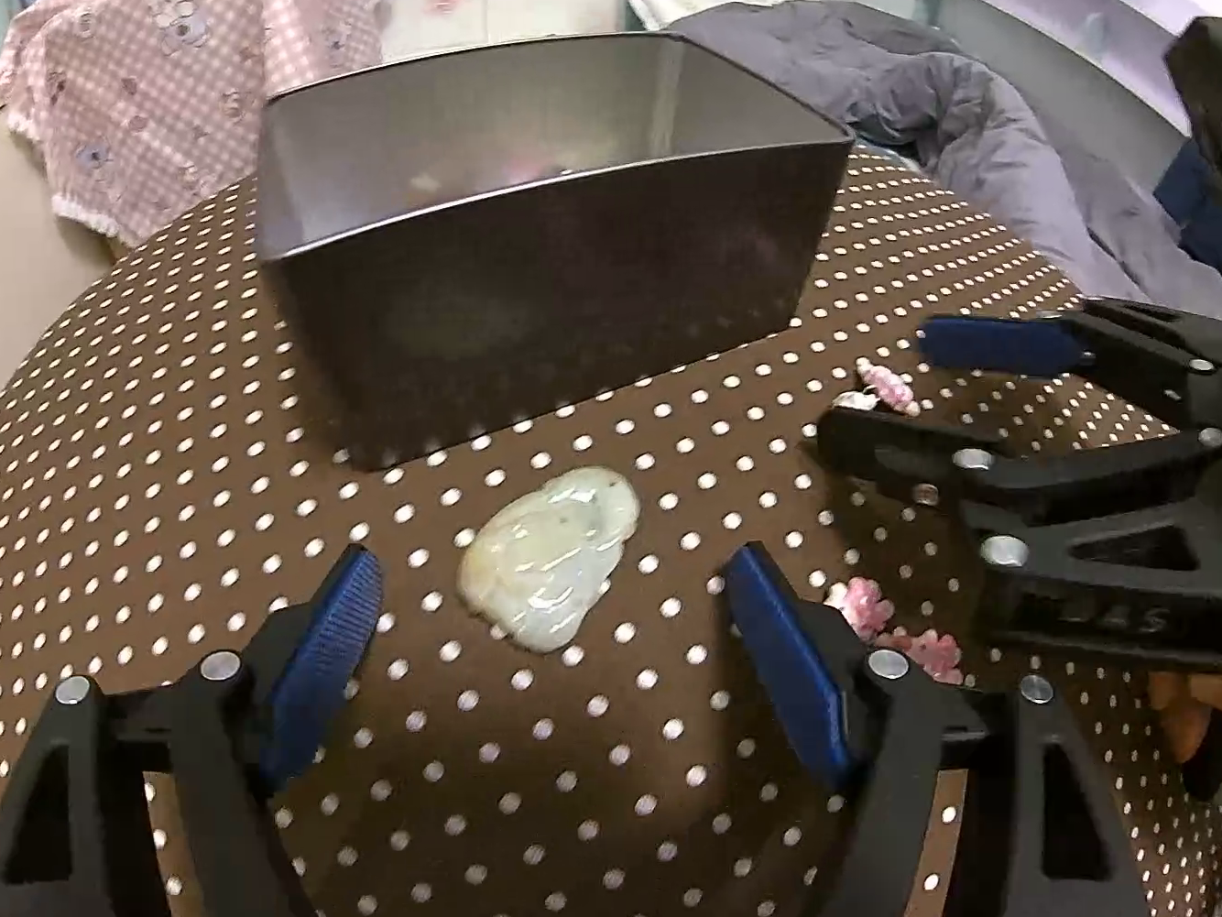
Is this statement true or false: the dark metal box at 542,252 is smaller than the pale jade pendant in real life?
Answer:
False
To describe the dark metal box at 542,252 compared to the pale jade pendant in real life, which word is accurate, bigger or smaller?
Answer:
Bigger
After exchanging the two side halves of this picture, would the right half contain the part of the pink checked cloth at 185,59?
Answer:
Yes
